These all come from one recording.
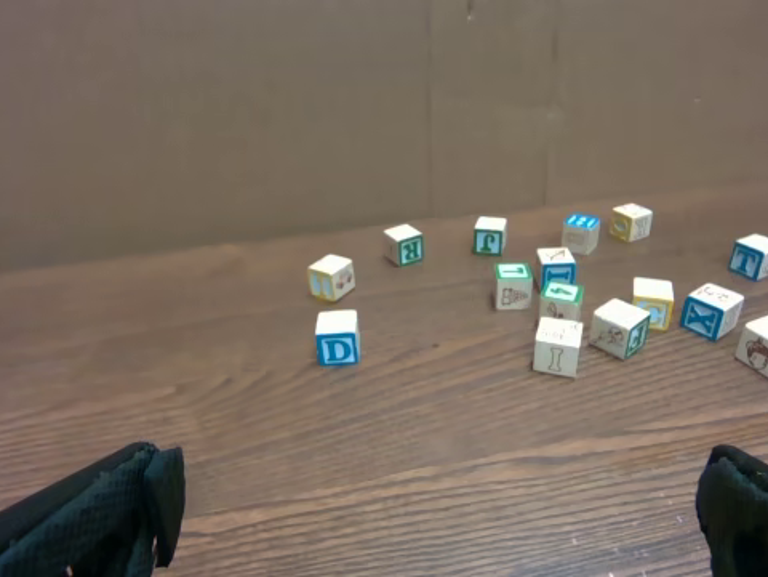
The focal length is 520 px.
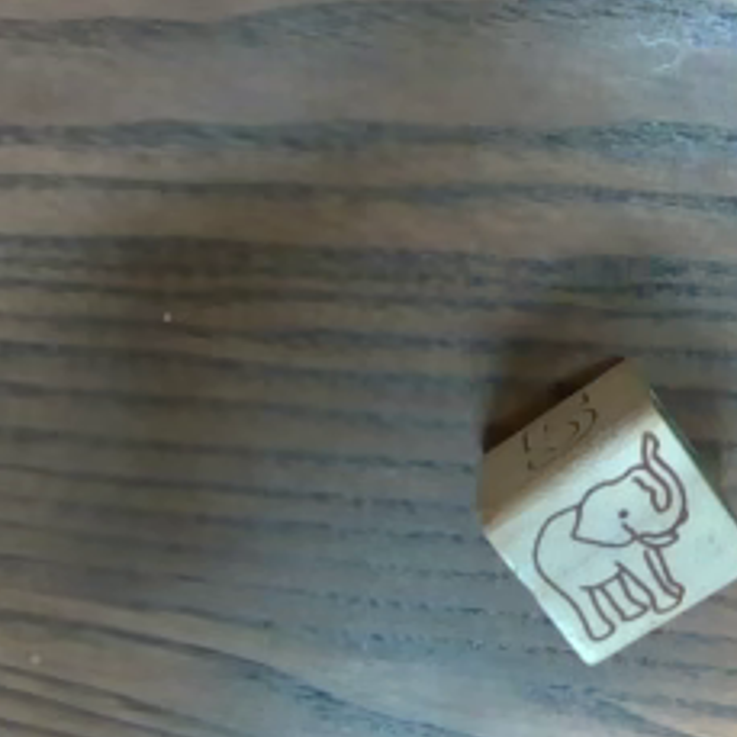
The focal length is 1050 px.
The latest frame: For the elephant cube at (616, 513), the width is 30 mm.
